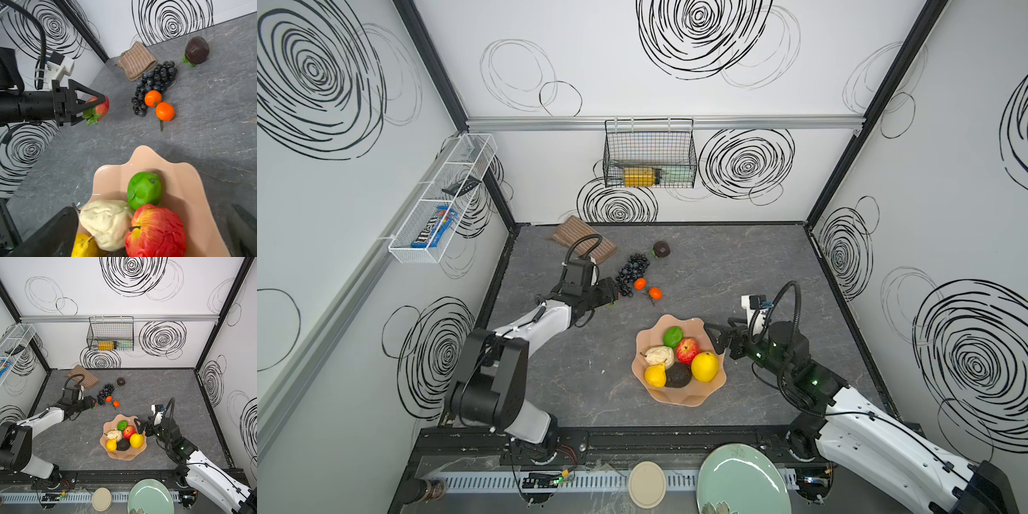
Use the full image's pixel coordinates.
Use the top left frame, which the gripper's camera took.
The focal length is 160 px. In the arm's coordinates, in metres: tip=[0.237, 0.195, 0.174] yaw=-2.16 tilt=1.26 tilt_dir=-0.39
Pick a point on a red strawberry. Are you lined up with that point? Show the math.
Red strawberry: at (103, 108)
Where the gripper would land if lowered straight down: (207, 241)
Error right in the image ≈ -0.175 m
Error up in the image ≈ 0.253 m
Image right, in the arm's axes = (cos(yaw), sin(yaw)) = (cos(-2.16), sin(-2.16)) = (-0.556, -0.831)
Image up, in the arm's axes = (-sin(yaw), cos(yaw)) = (0.831, -0.556)
Move = error right × image right + error up × image up = -0.175 × (-0.556, -0.831) + 0.253 × (0.831, -0.556) = (0.308, 0.005) m
Target = tip + move = (0.237, 0.195) + (0.308, 0.005) = (0.545, 0.200) m
Length of the move = √(0.308² + 0.005²) = 0.308 m
Lined up (within 0.02 m)? 0.308 ≥ 0.02, so no
